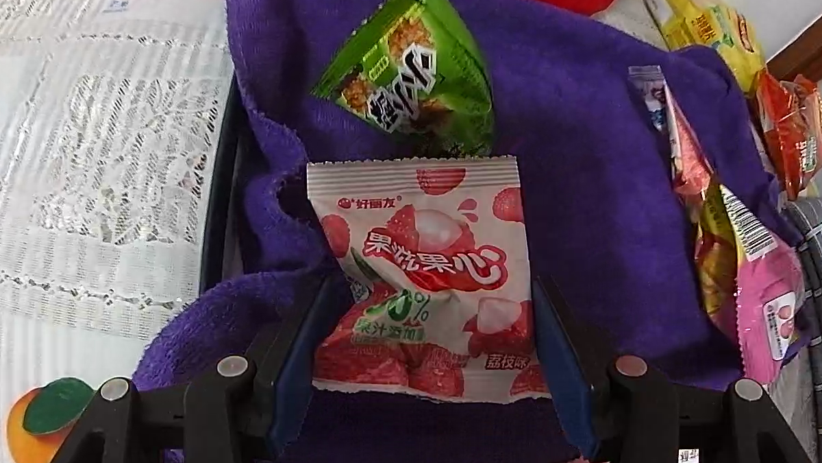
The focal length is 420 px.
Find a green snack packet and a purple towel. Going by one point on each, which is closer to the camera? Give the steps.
Green snack packet: at (409, 73), depth ≈ 14.6 cm
Purple towel: at (607, 228), depth ≈ 19.7 cm
Comparison: 14.6 < 19.7
Answer: green snack packet
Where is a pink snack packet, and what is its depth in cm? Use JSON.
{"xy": [424, 237], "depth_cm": 11.1}
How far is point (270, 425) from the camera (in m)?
0.064
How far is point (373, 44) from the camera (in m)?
0.148
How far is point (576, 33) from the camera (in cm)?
22.2
